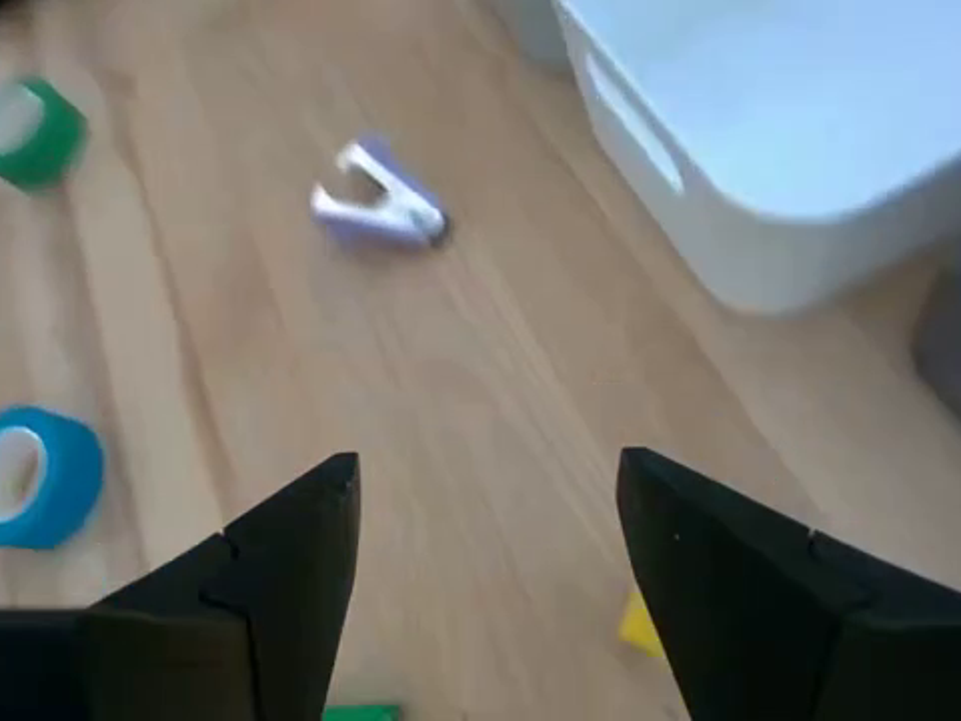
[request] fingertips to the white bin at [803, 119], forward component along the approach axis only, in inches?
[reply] 6.5 inches
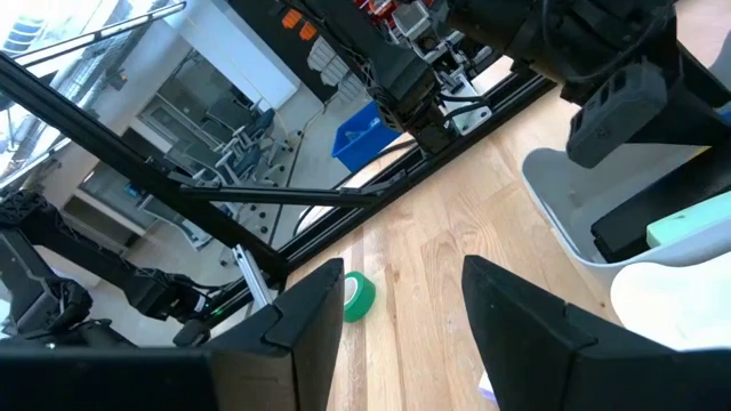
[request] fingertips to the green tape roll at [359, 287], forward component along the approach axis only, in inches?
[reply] 11.8 inches
